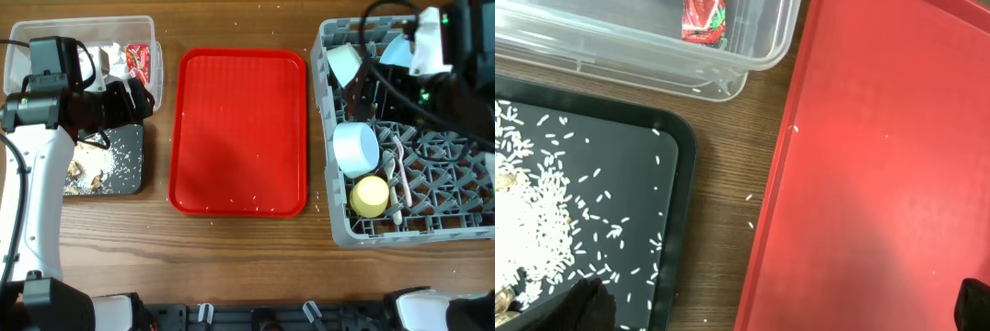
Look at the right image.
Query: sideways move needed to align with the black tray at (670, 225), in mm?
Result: left by 85 millimetres
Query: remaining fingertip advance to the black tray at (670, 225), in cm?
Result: about 15.2 centimetres
